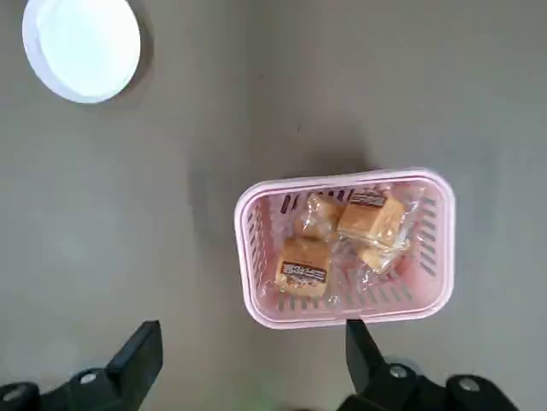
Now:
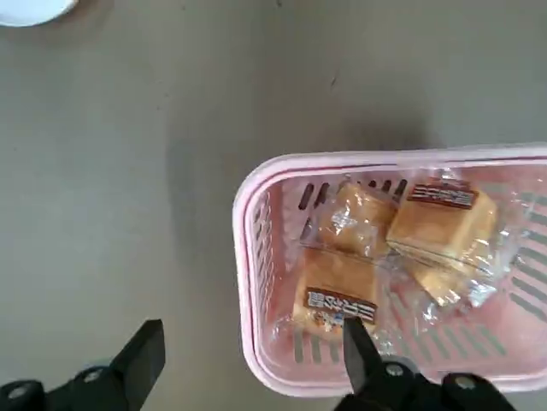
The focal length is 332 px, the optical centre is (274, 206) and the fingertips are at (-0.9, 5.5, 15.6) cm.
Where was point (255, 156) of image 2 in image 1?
[247, 175]
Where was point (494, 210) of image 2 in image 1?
[399, 208]
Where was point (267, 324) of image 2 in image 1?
[259, 287]
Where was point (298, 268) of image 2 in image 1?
[279, 251]
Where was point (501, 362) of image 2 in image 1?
[408, 303]
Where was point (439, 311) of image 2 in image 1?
[376, 276]
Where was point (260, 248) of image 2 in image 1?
[253, 239]
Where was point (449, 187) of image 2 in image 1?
[372, 195]
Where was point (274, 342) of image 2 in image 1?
[264, 296]
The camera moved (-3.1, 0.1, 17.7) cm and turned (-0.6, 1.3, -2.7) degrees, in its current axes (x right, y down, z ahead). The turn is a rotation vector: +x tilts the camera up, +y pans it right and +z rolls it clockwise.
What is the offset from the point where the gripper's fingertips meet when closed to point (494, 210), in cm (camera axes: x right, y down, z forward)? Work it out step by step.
In image 1: (399, 208)
Lens distortion: small
Corrected for the turn = (399, 208) rotated by (0.6, -1.3, 2.7) degrees = (390, 210)
Shift in x = 390 - 494 = -104 px
Pixels from centre = 390 - 274 = 116 px
Depth = (focal length * move right - pixels from centre * move ahead) / shift = (332 * (-3.1) - 116 * 17.7) / (-104) = (-1029.2 - 2053.2) / (-104) = -3082.4 / (-104) = 29.6 cm
Right of the camera: about 19.8 cm
Down from the camera: about 0.3 cm
Offset = (right, down, depth) - fingertips = (19.8, 0.3, 29.6) - (-0.9, 5.5, 15.6) = (20.7, -5.2, 14.0) cm
If I closed now, would that point be between the fingertips? no
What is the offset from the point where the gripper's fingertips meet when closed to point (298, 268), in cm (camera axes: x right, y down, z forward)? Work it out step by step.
In image 1: (279, 251)
Lens distortion: small
Corrected for the turn = (279, 251) rotated by (0.6, -1.3, 2.7) degrees = (269, 247)
Shift in x = 269 - 298 = -29 px
Pixels from centre = 269 - 274 = -5 px
Depth = (focal length * move right - pixels from centre * move ahead) / shift = (332 * (-3.1) - (-5) * 17.7) / (-29) = (-1029.2 - (-88.5)) / (-29) = -940.7 / (-29) = 32.4 cm
Right of the camera = (x - centre x) * depth / focal length = (298 - 274) * 32.4 / 332 = 2.3 cm
Down from the camera = (y - centre y) * depth / focal length = (268 - 206) * 32.4 / 332 = 6.1 cm
Offset = (right, down, depth) - fingertips = (2.3, 6.1, 32.4) - (-0.9, 5.5, 15.6) = (3.2, 0.6, 16.8) cm
If I closed now, would that point be between the fingertips? no
